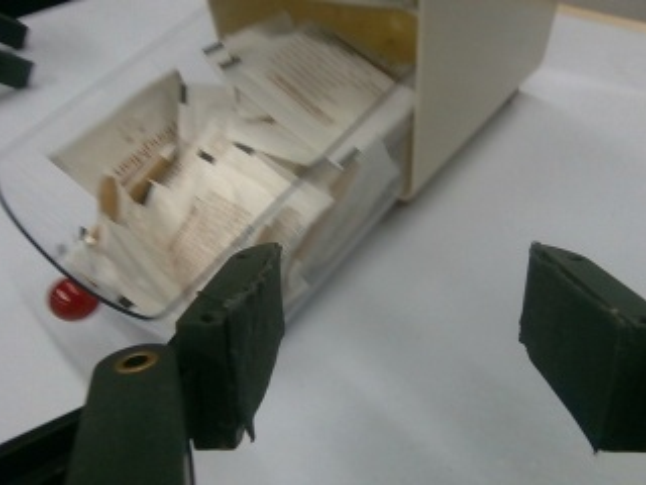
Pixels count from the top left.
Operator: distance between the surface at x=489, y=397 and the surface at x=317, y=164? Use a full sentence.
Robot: The distance separating the surface at x=489, y=397 and the surface at x=317, y=164 is roughly 4.3in.
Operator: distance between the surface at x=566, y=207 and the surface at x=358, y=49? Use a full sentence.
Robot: The distance separating the surface at x=566, y=207 and the surface at x=358, y=49 is roughly 5.2in.
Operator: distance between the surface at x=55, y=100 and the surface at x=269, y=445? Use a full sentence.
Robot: The distance separating the surface at x=55, y=100 and the surface at x=269, y=445 is roughly 12.2in.
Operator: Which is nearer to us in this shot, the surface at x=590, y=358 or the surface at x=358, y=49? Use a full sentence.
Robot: Of the surface at x=590, y=358 and the surface at x=358, y=49, the one in front from the camera's view is the surface at x=590, y=358.
